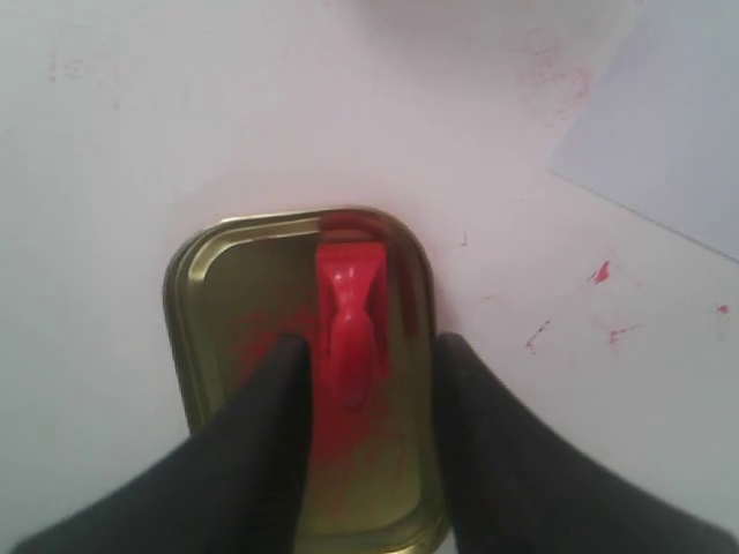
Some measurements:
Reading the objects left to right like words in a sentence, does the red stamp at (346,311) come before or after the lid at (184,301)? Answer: after
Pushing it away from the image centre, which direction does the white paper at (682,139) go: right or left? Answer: right
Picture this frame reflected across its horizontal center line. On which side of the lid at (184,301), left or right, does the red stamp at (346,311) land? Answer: right
